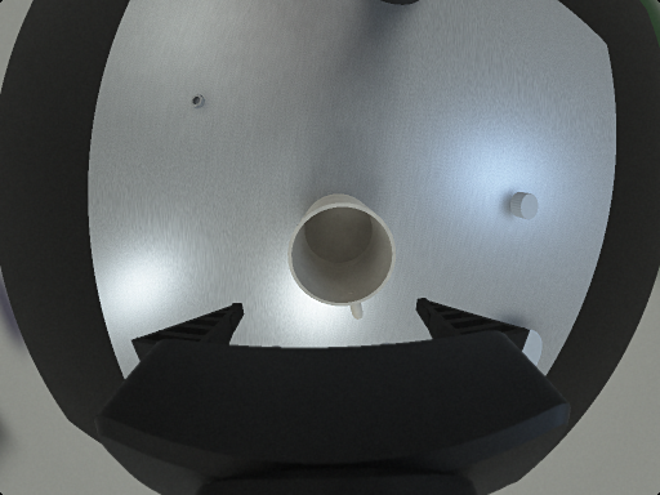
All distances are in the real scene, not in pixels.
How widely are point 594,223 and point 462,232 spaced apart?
12.65 inches

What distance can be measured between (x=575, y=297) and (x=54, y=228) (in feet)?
9.402

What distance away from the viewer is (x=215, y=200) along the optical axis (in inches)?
11.28

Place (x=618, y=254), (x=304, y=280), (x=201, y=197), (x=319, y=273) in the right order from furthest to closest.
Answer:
(x=618, y=254) → (x=201, y=197) → (x=319, y=273) → (x=304, y=280)

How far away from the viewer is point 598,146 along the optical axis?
0.249 meters

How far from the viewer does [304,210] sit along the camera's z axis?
0.290 meters

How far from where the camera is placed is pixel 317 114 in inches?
10.25

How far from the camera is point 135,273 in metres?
0.314

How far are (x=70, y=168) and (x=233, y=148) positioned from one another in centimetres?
198.2

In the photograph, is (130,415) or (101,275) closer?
(130,415)

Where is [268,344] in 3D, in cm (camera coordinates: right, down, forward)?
(-8.8, 13.9, 34.1)

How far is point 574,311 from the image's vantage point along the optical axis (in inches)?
13.22

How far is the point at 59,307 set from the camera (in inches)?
55.35

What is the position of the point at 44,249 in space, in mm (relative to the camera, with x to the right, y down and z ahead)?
(-2564, 17, 1251)

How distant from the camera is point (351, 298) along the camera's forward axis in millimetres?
211

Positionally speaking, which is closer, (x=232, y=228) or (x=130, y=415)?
(x=130, y=415)

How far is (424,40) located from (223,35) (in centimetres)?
25.4
